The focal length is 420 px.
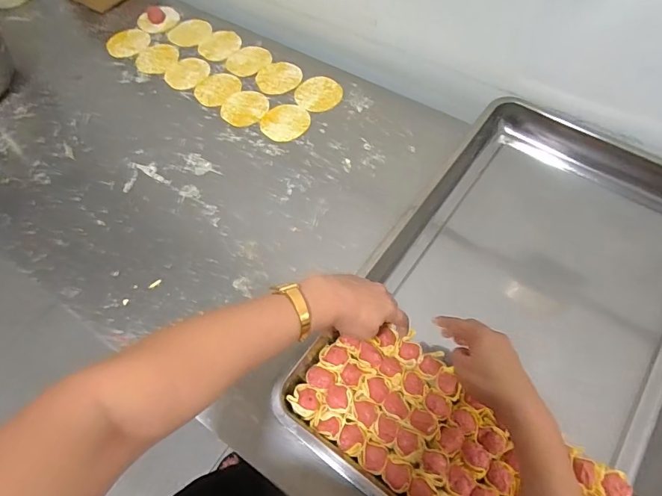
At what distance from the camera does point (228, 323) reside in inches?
12.69

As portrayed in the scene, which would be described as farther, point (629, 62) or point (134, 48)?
point (134, 48)

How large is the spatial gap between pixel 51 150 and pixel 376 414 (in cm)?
66.0

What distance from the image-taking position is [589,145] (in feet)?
2.14

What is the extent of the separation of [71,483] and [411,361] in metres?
0.36

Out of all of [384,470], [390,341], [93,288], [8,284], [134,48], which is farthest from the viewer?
[8,284]

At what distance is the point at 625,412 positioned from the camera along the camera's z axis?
484 mm

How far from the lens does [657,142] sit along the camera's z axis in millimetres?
605

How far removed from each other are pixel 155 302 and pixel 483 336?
0.42 meters

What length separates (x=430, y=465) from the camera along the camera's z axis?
437mm

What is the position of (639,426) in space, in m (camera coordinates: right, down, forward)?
(0.346, 0.200, 0.474)

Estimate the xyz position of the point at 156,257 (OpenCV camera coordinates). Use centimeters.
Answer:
(-24.5, 1.3, 59.4)

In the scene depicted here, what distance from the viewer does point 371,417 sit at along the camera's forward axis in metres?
0.46

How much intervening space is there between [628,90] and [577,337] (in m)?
0.37

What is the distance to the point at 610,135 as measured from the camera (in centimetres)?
63.3

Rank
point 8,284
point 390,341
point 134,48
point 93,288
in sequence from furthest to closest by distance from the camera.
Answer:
point 8,284 → point 134,48 → point 93,288 → point 390,341

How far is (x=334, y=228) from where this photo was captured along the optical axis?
0.61 metres

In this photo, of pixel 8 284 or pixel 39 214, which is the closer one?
pixel 39 214

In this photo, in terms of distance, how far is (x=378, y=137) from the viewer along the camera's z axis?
0.69 m

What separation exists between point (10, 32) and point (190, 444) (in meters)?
1.07

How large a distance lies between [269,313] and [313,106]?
19.32 inches

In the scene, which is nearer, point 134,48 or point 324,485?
point 324,485

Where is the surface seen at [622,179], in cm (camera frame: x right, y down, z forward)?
(44.7, -10.5, 64.9)
